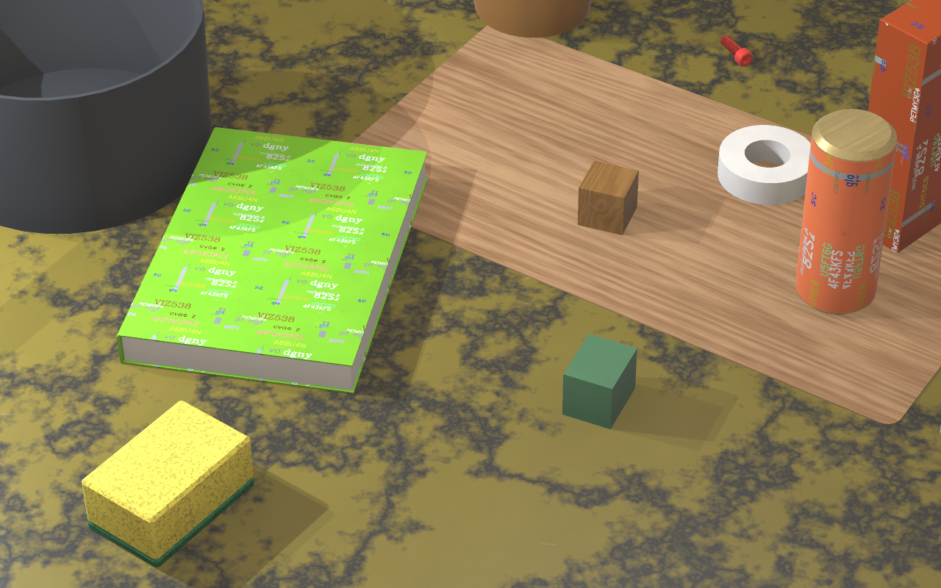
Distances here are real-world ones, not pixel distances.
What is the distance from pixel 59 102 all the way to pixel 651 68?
0.461 m

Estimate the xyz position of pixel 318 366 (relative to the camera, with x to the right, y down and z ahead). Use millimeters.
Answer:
(-96, 46, 1499)

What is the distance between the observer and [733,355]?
1.531 m

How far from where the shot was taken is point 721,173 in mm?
1661

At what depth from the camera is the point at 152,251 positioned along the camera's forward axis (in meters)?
1.616

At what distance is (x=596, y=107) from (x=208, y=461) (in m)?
0.476

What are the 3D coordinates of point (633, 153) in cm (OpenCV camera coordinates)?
(11.6, -10.0, 169.4)

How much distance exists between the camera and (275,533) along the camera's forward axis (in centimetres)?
141.5

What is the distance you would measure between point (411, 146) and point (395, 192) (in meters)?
0.088

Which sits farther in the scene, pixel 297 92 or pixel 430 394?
pixel 297 92

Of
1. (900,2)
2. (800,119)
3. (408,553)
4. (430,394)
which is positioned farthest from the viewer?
(900,2)

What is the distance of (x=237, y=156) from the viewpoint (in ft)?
5.429

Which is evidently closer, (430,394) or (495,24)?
(430,394)

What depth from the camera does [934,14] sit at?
59.84 inches

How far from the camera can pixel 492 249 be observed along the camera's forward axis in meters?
1.614

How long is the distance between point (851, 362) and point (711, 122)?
268 mm

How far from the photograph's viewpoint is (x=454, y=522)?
55.94 inches

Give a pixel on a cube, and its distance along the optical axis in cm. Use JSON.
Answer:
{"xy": [608, 198], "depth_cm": 160.8}
